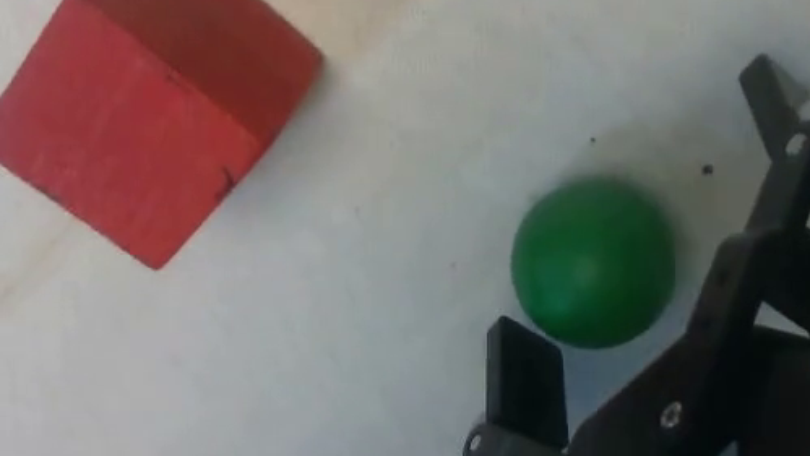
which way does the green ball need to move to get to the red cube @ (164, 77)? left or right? left
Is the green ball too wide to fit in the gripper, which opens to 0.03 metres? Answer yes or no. Yes
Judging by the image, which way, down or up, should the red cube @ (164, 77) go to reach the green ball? down
